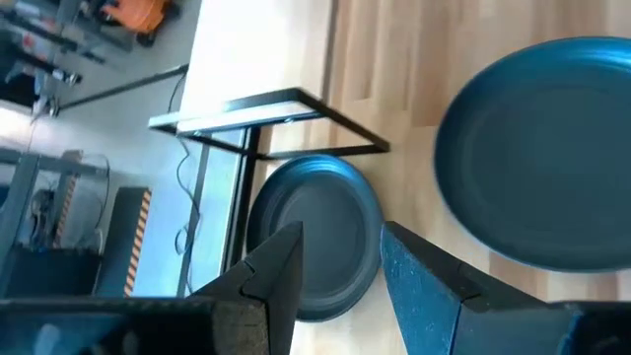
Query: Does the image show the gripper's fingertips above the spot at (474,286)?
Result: Yes.
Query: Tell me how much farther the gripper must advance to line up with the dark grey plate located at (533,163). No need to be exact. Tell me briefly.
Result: 177mm more.
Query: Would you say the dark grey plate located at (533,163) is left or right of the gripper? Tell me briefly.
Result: Right, that's it.
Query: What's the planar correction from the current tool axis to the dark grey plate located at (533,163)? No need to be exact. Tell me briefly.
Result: It's 183mm to the right and 27mm down.
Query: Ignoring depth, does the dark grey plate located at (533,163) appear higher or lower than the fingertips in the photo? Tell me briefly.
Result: In the photo, the dark grey plate located at (533,163) appears higher than the fingertips.
